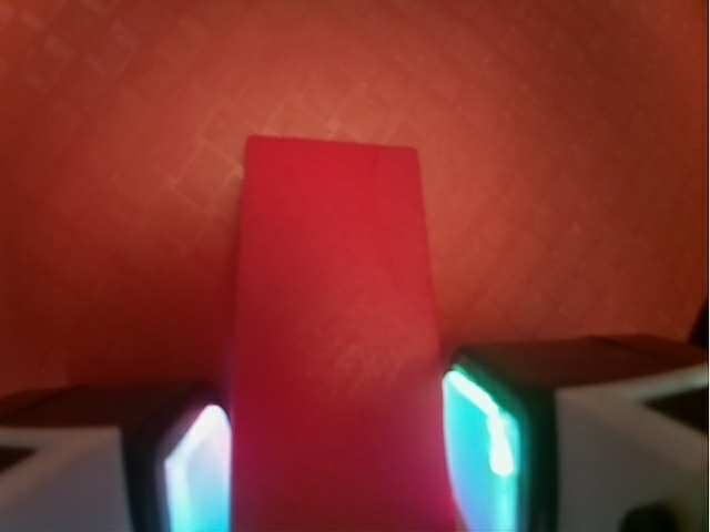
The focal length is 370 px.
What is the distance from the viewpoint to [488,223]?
70mm

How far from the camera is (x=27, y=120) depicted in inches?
2.06

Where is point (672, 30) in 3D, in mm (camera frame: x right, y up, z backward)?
(85, 61, -78)

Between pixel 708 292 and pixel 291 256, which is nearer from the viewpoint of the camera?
pixel 291 256

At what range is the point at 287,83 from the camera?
0.197 feet

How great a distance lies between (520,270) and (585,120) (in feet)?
0.116

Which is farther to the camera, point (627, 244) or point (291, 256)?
point (627, 244)

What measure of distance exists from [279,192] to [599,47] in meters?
0.077

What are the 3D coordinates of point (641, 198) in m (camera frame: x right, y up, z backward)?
(0.069, 0.016, -0.078)

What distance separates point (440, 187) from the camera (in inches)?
2.64

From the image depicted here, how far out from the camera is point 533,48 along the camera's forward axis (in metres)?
0.069

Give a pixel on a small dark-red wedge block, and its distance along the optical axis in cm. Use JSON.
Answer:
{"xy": [333, 333], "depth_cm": 5.4}

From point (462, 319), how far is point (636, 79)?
0.069 meters

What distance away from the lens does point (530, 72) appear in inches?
2.74

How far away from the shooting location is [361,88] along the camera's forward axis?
0.063 m

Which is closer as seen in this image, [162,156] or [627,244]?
[162,156]

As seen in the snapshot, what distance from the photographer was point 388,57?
0.208 feet

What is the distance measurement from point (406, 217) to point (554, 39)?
5.2 cm
